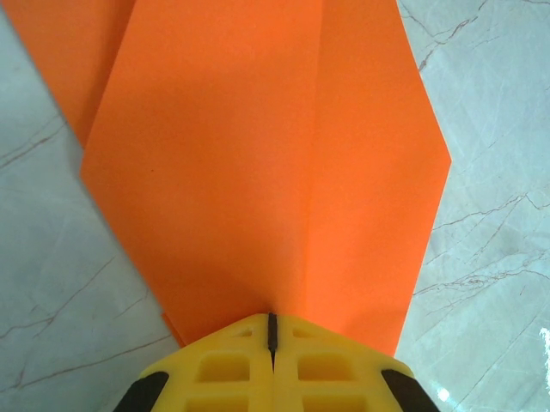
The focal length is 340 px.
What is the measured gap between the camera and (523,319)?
169mm

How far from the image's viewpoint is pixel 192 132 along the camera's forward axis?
0.247ft

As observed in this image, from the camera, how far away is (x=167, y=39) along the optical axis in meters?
0.071

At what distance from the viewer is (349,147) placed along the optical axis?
10.0 cm

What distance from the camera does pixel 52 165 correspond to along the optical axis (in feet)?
0.216

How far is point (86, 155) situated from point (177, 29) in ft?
0.107

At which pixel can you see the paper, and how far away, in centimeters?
(275,154), 8.6 centimeters

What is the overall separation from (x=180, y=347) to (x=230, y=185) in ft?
0.138

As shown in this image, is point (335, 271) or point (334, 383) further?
point (335, 271)

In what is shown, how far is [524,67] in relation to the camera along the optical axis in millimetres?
139

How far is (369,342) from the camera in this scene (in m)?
0.114

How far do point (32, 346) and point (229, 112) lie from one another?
0.065 meters

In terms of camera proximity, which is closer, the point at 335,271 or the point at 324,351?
the point at 324,351

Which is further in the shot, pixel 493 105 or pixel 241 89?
pixel 493 105

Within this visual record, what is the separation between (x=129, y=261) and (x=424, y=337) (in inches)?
4.51

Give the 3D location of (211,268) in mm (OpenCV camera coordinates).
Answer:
(-14, 15, 81)

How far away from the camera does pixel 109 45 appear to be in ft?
0.217

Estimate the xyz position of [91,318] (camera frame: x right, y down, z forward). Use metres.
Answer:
(-0.039, 0.024, 0.073)
